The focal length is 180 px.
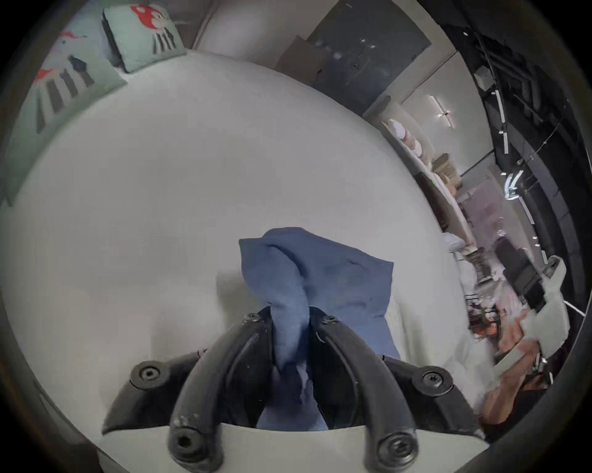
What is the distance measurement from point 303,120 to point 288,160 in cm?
26.9

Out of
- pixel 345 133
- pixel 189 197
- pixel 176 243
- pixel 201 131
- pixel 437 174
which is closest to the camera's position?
pixel 176 243

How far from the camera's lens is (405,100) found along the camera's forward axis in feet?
6.592

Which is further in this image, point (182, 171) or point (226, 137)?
point (226, 137)

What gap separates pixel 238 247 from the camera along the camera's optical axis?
194 millimetres

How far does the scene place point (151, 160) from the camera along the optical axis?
180 mm

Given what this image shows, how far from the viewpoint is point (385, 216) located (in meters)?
0.421

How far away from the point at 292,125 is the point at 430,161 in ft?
12.505

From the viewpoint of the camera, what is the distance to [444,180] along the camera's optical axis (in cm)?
333.8

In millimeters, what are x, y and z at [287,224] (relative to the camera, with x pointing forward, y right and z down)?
(247, -13, -17)

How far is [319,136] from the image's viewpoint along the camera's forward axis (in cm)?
46.1

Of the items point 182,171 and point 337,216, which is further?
point 337,216

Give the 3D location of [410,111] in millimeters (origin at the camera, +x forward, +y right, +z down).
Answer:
(2190, 2055, -2265)

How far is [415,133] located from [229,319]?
3749mm

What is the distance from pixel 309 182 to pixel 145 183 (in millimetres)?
272

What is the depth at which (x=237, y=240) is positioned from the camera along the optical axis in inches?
7.81

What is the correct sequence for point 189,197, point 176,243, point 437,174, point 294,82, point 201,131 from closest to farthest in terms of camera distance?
point 176,243, point 189,197, point 201,131, point 294,82, point 437,174

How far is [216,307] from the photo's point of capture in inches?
6.02

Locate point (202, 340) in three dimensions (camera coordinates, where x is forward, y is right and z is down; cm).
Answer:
(13.1, -8.8, 9.8)

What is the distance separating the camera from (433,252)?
1.752 feet

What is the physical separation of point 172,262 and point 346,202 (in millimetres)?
322

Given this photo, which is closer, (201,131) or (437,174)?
(201,131)

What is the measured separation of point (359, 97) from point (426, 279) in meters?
2.975
